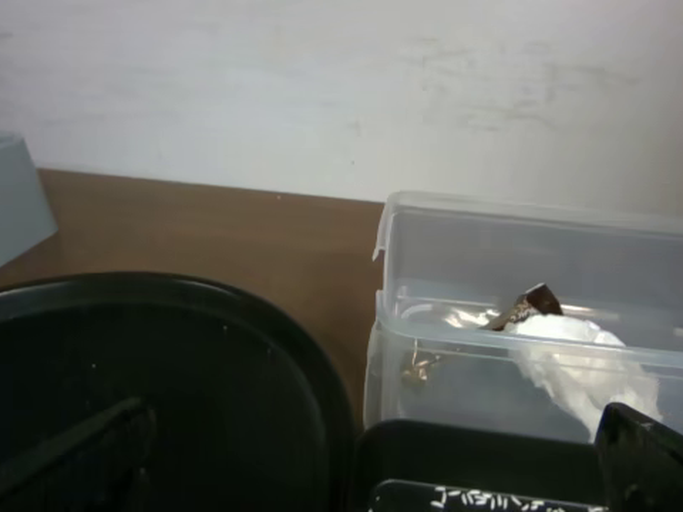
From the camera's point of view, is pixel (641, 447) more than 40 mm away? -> yes
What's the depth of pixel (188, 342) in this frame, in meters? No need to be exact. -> about 0.36 m
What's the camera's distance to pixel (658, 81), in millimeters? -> about 504 mm
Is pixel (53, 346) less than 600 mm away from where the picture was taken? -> yes
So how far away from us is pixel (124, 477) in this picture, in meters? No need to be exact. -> about 0.09 m
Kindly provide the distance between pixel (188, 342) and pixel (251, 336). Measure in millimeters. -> about 47 mm
